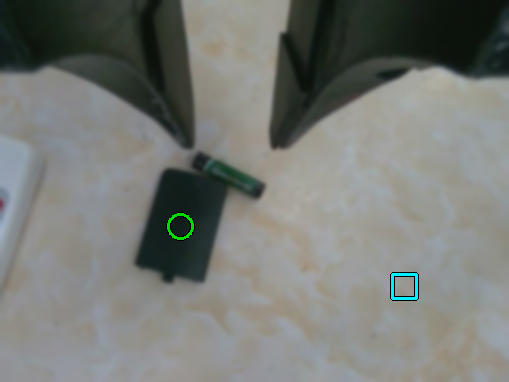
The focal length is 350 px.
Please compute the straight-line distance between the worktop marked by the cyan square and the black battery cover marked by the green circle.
13.2 cm.
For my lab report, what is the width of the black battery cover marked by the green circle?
3.8 cm.
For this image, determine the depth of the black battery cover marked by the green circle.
18.6 cm.
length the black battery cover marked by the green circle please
6.0 cm.
